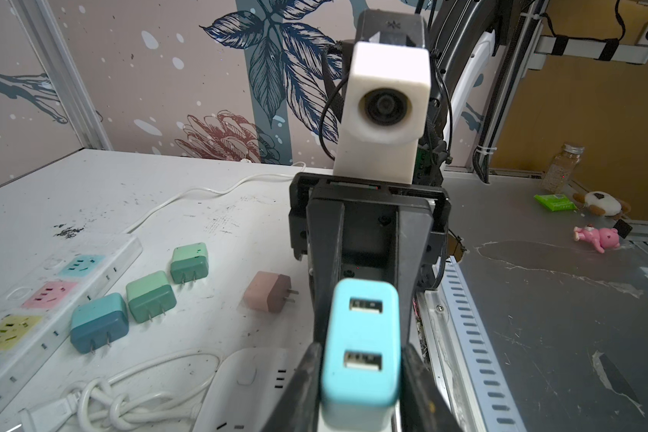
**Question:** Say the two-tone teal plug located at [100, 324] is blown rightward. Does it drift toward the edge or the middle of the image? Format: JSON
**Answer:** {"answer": "the middle"}

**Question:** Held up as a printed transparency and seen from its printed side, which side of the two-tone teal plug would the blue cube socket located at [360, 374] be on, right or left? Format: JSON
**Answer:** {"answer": "right"}

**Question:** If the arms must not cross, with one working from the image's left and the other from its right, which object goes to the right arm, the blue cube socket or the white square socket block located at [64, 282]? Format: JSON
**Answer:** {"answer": "the blue cube socket"}

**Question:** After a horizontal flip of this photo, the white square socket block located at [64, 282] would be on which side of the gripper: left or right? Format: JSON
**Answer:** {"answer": "right"}

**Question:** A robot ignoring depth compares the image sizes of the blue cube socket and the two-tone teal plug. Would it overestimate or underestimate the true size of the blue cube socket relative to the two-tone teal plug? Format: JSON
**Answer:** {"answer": "overestimate"}

